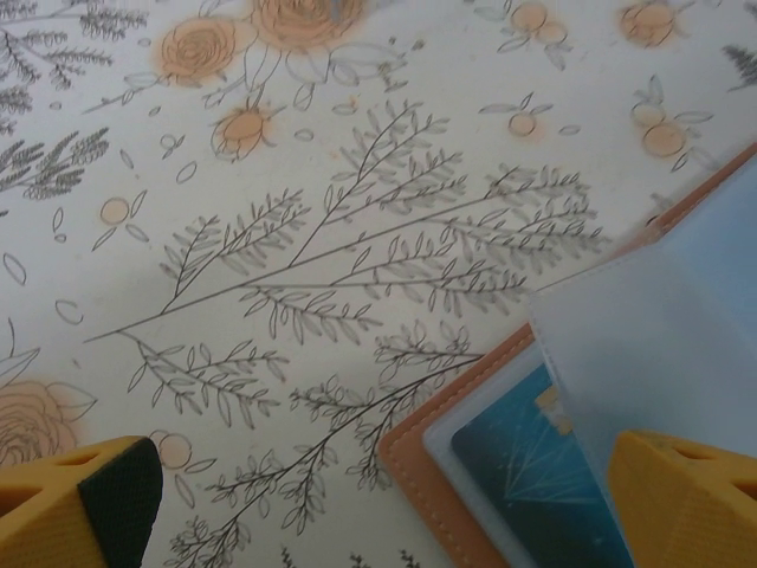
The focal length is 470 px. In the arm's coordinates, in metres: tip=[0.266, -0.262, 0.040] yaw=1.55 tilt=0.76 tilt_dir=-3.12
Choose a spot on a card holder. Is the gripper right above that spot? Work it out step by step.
Card holder: at (408, 456)
Spot straight below the gripper: (387, 452)
Gap right in the image: about 0.005 m
Gap up in the image: about -0.001 m
Image right, in the arm's axes = (cos(yaw), sin(yaw)) = (cos(1.55), sin(1.55)) = (0.021, 1.000)
Image up, in the arm's axes = (-sin(yaw), cos(yaw)) = (-1.000, 0.021)
Move = gap right * image right + gap up * image up = 0.005 * (0.021, 1.000) + (-0.001) * (-1.000, 0.021) = (0.001, 0.005) m
New position = tip + move = (0.266, -0.262) + (0.001, 0.005) = (0.267, -0.257) m
Distance to move = sqrt(0.001^2 + 0.005^2) = 0.005 m
Lined up (within 0.02 m)? 0.005 < 0.02, so yes
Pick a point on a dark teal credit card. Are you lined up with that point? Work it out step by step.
Dark teal credit card: at (521, 485)
Spot straight below the gripper: (387, 452)
Gap right in the image: about 0.031 m
Gap up in the image: about -0.007 m
Image right, in the arm's axes = (cos(yaw), sin(yaw)) = (cos(1.55), sin(1.55)) = (0.021, 1.000)
Image up, in the arm's axes = (-sin(yaw), cos(yaw)) = (-1.000, 0.021)
Move = gap right * image right + gap up * image up = 0.031 * (0.021, 1.000) + (-0.007) * (-1.000, 0.021) = (0.008, 0.031) m
New position = tip + move = (0.266, -0.262) + (0.008, 0.031) = (0.274, -0.231) m
Distance to move = sqrt(0.008^2 + 0.031^2) = 0.032 m
Lined up (within 0.02 m)? 0.032 >= 0.02, so no
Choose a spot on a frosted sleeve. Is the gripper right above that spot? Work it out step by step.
Frosted sleeve: at (639, 343)
Spot straight below the gripper: (387, 452)
Gap right in the image: about 0.062 m
Gap up in the image: about 0.024 m
Image right, in the arm's axes = (cos(yaw), sin(yaw)) = (cos(1.55), sin(1.55)) = (0.021, 1.000)
Image up, in the arm's axes = (-sin(yaw), cos(yaw)) = (-1.000, 0.021)
Move = gap right * image right + gap up * image up = 0.062 * (0.021, 1.000) + 0.024 * (-1.000, 0.021) = (-0.023, 0.063) m
New position = tip + move = (0.266, -0.262) + (-0.023, 0.063) = (0.243, -0.199) m
Distance to move = sqrt((-0.023)^2 + 0.063^2) = 0.067 m
Lined up (within 0.02 m)? 0.067 >= 0.02, so no
